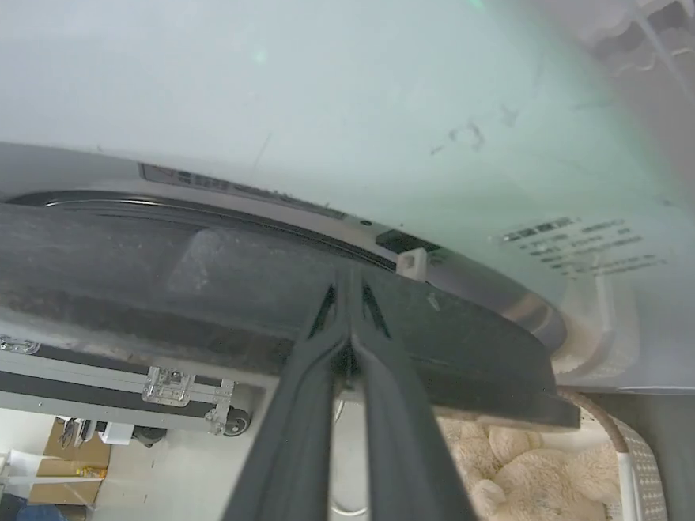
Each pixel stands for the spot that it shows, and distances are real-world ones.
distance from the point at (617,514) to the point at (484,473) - 14.5 cm
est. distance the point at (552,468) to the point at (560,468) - 0.9 cm
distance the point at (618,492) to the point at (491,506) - 14.1 cm
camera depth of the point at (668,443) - 44.7 cm
